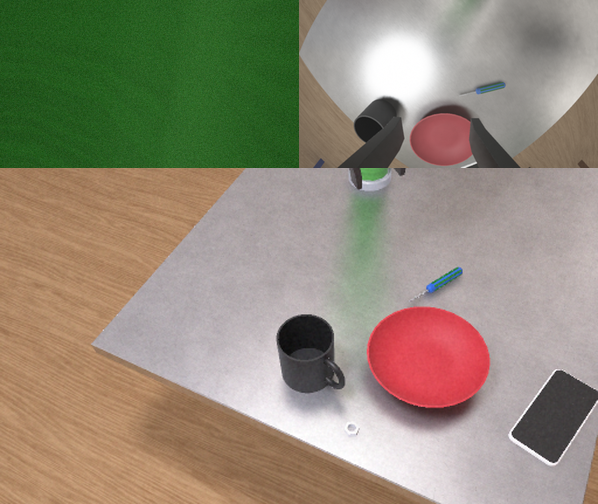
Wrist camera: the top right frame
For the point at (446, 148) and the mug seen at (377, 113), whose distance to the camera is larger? The point at (446, 148)
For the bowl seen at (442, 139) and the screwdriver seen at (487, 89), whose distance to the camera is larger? The bowl
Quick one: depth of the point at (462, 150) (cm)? 40.0 cm
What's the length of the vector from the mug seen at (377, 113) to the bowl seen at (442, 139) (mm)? 197 mm
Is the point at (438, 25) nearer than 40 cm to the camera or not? Yes
